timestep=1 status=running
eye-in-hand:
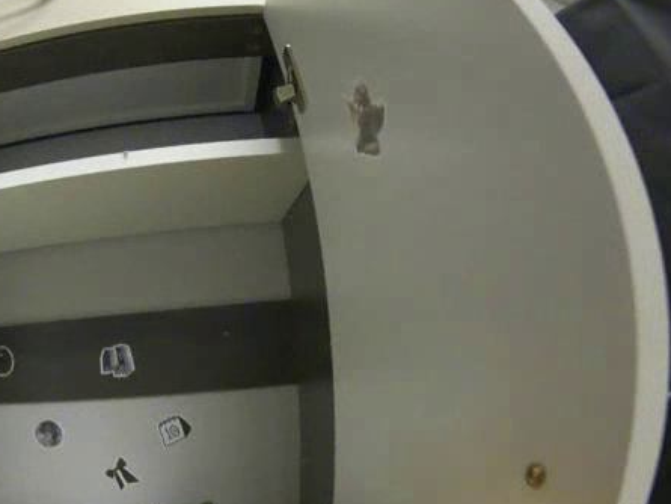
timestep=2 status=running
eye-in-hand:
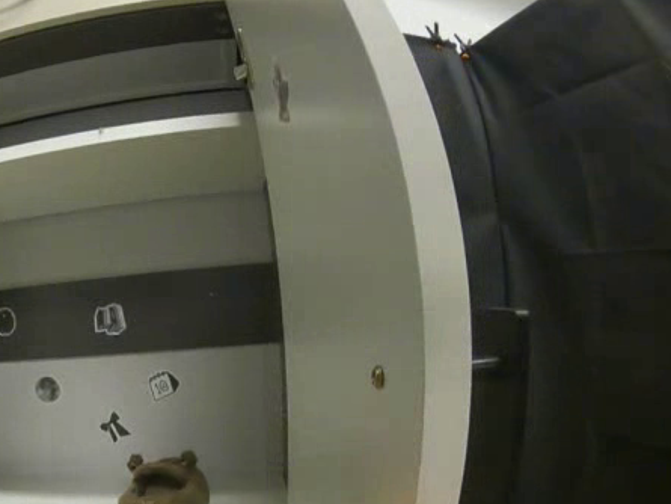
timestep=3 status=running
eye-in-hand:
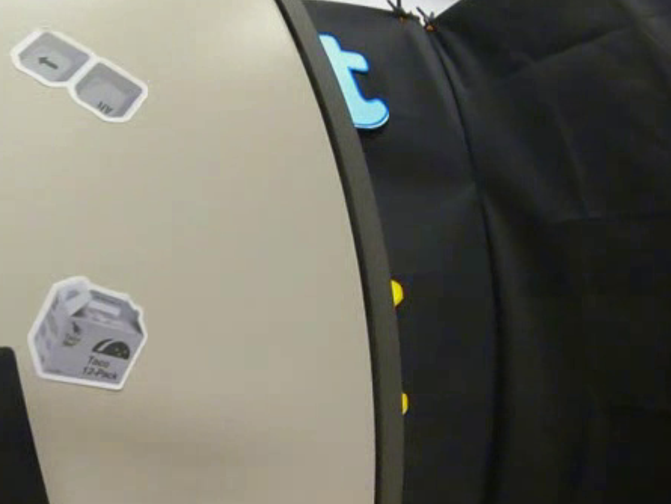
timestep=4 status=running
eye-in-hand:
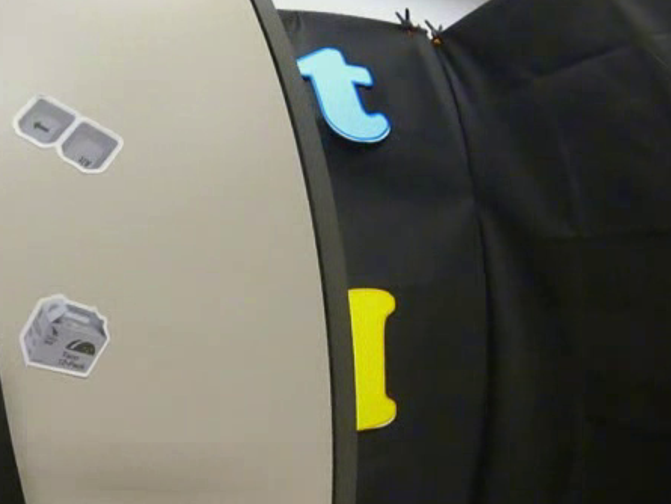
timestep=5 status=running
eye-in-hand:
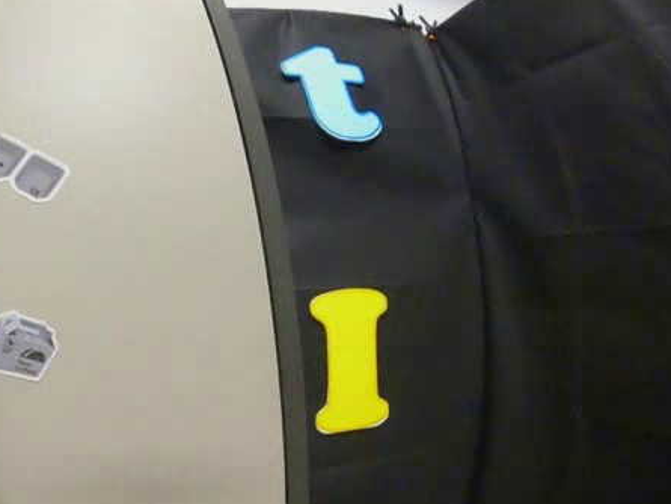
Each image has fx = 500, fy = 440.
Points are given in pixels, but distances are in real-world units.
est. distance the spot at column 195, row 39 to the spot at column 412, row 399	89.0 cm.
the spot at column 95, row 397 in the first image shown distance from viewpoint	53.7 cm.
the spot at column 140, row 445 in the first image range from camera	53.8 cm.
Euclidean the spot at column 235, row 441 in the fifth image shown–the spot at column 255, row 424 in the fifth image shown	1.9 cm.
